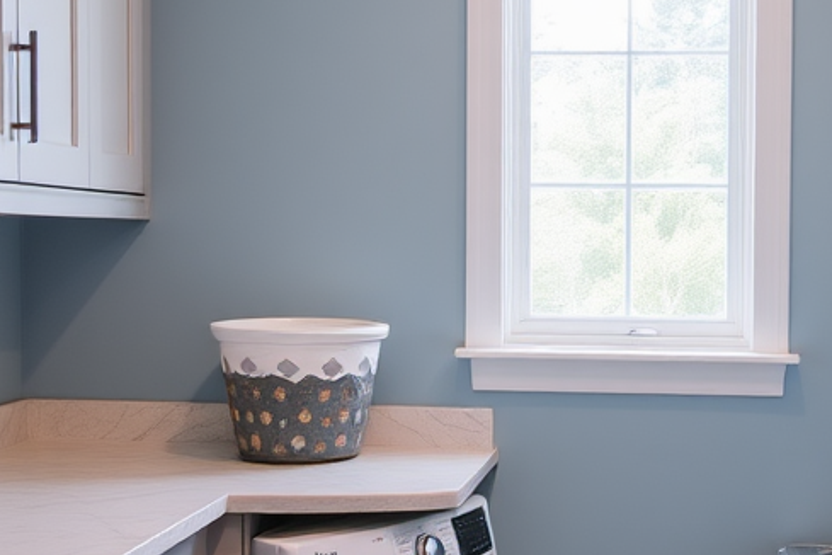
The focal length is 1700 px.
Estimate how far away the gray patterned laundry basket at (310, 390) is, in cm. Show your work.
Edges: (210, 329), (388, 329)
Actual size: about 30.6 cm
Size in pixels = 388 - 210 = 178 px
Depth = focal length * actual size / size in pixels = 1700 * 30.6 / 178 = 292.2 cm
